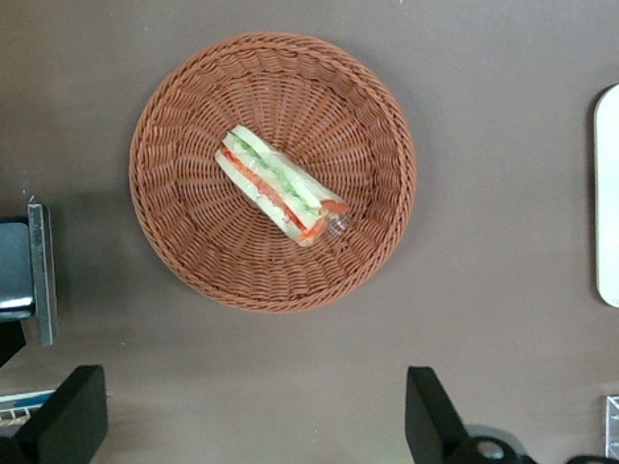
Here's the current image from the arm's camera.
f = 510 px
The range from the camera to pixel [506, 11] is 52.1 cm.
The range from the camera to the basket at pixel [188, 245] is 56.6 cm.
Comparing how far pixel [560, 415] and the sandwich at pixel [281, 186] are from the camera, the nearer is the sandwich at pixel [281, 186].
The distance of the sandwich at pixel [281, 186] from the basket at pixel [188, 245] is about 15.2 cm.
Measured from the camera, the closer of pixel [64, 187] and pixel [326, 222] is pixel [326, 222].
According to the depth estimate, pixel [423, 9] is 52.0 cm from the camera.
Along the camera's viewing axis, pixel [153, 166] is 53.2 cm out.
